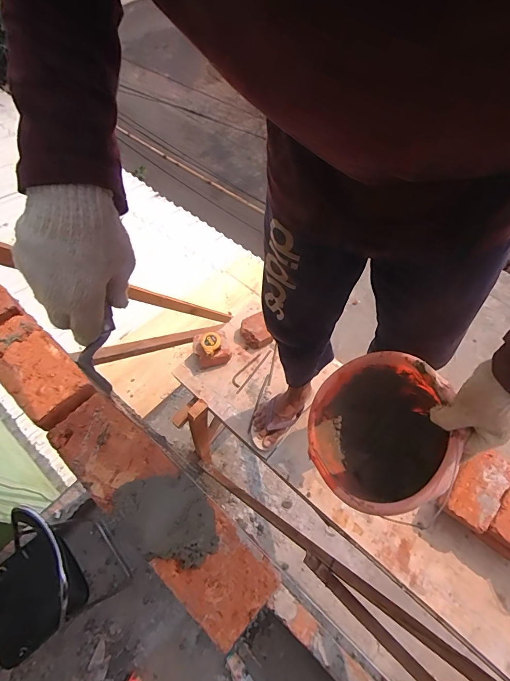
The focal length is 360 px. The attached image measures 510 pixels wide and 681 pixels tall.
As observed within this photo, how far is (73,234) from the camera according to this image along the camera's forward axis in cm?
28.4

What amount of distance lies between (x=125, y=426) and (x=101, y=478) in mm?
79

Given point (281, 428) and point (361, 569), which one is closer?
point (281, 428)

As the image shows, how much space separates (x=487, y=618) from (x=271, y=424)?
68.6 cm

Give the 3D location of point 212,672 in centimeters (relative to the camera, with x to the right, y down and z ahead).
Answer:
(-19.5, 154.0, 166.8)

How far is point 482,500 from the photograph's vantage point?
0.892 m

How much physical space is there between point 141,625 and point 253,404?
4.788 ft

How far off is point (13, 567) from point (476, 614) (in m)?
1.723

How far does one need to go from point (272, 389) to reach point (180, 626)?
4.812ft

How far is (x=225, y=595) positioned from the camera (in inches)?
17.52

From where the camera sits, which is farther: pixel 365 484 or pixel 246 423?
pixel 246 423

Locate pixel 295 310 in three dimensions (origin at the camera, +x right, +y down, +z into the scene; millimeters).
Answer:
(72, -54, 650)

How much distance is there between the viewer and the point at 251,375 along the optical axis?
1166 millimetres

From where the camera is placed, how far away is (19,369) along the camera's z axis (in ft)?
1.924

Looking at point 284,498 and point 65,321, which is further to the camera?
point 284,498

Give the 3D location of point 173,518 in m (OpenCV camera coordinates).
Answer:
(-0.110, 0.239, 0.482)

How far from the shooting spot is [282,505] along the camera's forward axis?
2060 mm

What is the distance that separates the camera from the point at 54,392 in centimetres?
57.5

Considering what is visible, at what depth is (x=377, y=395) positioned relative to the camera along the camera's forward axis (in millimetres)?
668

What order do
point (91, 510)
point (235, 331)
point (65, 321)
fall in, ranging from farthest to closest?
1. point (91, 510)
2. point (235, 331)
3. point (65, 321)

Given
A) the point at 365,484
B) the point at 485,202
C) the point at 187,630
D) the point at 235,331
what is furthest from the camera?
the point at 187,630

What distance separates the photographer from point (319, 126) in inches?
10.04

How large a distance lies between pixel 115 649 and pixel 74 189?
2.187 meters
